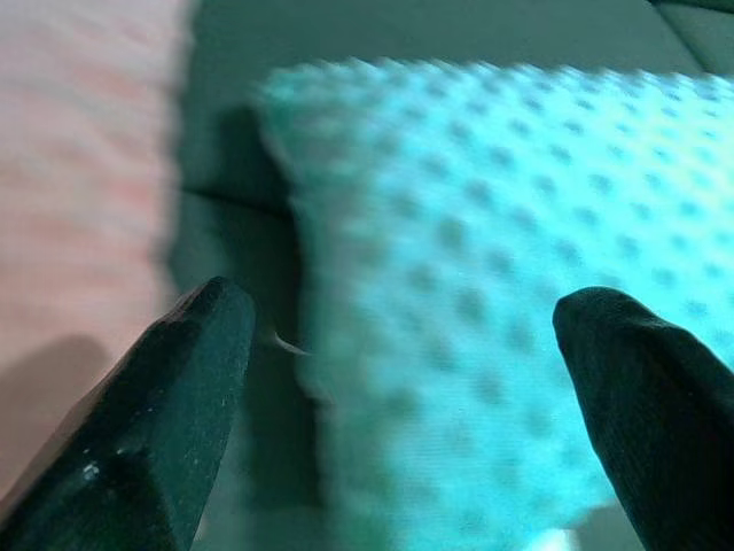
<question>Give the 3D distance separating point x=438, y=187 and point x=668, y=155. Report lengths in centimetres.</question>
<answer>12.9 centimetres</answer>
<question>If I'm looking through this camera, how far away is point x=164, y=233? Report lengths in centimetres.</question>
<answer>20.0 centimetres</answer>
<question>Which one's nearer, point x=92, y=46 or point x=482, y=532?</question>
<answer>point x=482, y=532</answer>
